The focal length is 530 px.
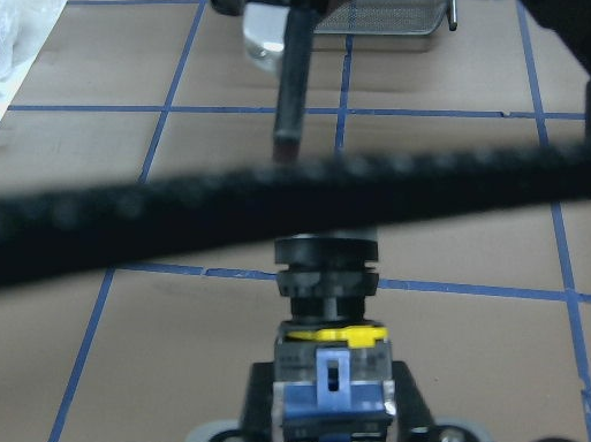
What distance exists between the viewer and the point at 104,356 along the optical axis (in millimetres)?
539

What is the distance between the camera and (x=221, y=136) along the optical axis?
0.681 metres

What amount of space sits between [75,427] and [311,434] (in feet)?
1.525

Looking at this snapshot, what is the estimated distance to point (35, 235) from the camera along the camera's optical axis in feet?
0.331

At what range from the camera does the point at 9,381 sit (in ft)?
1.751

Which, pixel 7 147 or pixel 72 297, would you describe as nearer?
pixel 72 297

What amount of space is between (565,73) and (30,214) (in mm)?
726

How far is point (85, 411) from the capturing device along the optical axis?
1.677 feet

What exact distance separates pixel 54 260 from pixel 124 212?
0.054ft

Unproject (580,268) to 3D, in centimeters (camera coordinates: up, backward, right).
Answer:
(-4.8, -54.1, 28.5)

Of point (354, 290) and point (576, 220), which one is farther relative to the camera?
point (576, 220)

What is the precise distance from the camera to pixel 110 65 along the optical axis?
2.545 feet

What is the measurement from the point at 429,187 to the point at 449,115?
56.6 centimetres

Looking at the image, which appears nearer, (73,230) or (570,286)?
(73,230)

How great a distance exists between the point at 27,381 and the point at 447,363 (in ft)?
1.346

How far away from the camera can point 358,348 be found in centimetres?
12.8

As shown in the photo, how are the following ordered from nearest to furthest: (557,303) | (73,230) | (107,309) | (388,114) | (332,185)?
(73,230), (332,185), (557,303), (107,309), (388,114)

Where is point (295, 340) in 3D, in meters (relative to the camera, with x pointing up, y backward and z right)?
(-0.029, -0.133, 0.000)

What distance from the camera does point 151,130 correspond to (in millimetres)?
696

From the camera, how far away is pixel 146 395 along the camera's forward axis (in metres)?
0.514

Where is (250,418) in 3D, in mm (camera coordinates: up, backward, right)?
(-44, -121, -10)

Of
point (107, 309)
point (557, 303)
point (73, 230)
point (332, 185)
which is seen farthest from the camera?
point (107, 309)
